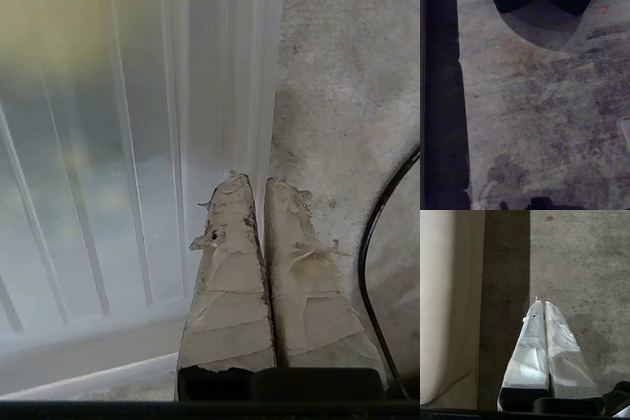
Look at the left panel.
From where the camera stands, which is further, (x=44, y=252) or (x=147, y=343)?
(x=147, y=343)

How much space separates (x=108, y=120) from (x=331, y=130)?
140mm

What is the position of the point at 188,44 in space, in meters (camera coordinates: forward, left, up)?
(0.191, 0.011, 0.083)

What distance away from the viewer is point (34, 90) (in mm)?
186

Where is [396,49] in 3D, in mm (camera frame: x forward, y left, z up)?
(229, -116, 100)

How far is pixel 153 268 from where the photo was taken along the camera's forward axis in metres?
0.265

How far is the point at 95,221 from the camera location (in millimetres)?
234

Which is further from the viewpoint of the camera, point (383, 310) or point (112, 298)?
point (383, 310)

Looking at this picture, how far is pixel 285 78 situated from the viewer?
218 millimetres

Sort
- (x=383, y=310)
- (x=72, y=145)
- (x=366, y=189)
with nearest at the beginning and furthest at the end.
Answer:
(x=72, y=145) → (x=366, y=189) → (x=383, y=310)

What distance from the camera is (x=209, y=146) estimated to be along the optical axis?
22.5 centimetres

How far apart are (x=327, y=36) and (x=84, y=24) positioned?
13.2 cm

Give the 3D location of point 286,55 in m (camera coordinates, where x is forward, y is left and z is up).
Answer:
(0.212, -0.043, 0.087)

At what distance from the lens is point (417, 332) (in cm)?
40.4

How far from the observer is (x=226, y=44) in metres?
0.196

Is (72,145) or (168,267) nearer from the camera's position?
(72,145)

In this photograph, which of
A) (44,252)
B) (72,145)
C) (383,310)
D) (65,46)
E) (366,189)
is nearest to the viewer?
(65,46)

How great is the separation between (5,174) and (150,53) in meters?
0.101

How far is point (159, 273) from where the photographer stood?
0.268m

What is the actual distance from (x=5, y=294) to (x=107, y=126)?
132 millimetres

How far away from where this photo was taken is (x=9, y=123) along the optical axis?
19.2cm

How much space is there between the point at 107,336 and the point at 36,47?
8.00 inches
